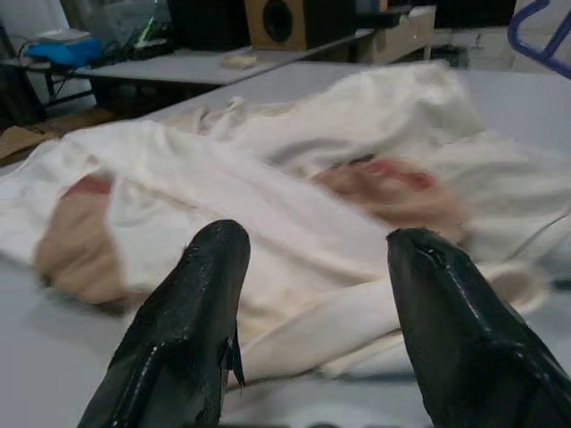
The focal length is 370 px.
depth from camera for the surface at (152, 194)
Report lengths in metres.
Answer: 0.344 m
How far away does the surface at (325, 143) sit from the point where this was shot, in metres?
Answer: 0.331 m
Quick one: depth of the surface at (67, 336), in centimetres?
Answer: 24.0 cm
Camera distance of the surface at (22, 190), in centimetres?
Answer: 40.8 cm
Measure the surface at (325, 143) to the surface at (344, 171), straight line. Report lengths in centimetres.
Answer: 6.0 cm
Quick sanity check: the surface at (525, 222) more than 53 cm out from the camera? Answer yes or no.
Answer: no
